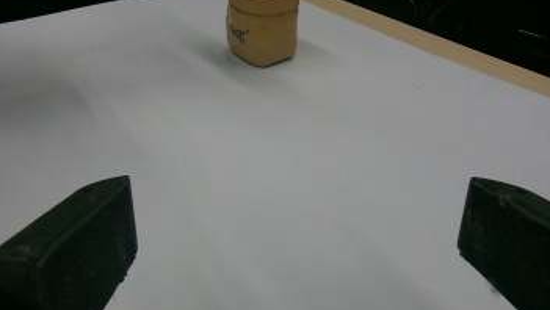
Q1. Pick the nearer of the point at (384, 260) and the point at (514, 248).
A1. the point at (514, 248)

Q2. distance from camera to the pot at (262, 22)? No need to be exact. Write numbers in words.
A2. thirty-four centimetres

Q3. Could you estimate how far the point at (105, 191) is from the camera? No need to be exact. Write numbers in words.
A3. eight centimetres

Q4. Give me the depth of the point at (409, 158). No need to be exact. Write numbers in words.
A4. twenty-seven centimetres

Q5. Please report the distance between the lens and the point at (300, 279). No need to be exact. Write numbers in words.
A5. nineteen centimetres

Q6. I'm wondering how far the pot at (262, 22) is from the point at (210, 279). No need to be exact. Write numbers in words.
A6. twenty-five centimetres

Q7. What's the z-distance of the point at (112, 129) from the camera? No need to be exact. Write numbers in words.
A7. twenty-nine centimetres

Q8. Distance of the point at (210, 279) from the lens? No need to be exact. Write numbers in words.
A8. nineteen centimetres

